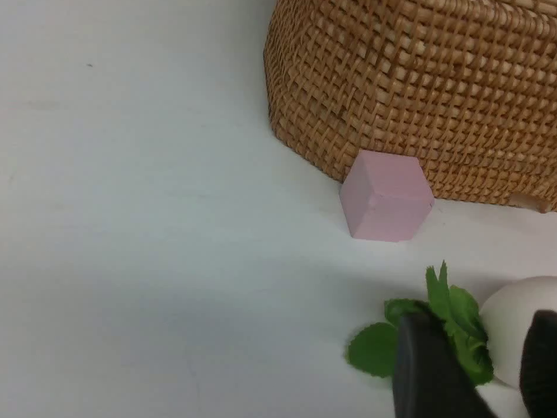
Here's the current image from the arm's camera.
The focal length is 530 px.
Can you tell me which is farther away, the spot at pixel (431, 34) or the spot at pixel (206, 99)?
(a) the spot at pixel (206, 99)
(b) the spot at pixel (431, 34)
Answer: (a) the spot at pixel (206, 99)
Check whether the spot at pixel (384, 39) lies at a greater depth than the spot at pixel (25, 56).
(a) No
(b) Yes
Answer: (a) No
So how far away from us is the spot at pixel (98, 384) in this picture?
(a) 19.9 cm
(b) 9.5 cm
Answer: (a) 19.9 cm
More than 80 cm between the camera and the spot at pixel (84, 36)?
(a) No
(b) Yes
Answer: (a) No
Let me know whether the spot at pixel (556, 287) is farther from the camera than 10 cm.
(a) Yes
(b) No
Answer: (a) Yes
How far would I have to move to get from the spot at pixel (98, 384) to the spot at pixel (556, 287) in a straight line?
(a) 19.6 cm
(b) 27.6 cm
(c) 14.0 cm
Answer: (a) 19.6 cm
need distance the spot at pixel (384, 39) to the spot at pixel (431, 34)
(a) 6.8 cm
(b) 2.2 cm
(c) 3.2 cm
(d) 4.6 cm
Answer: (b) 2.2 cm
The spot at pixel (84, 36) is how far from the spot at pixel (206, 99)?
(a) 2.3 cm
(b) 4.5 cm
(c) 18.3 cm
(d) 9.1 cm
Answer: (d) 9.1 cm
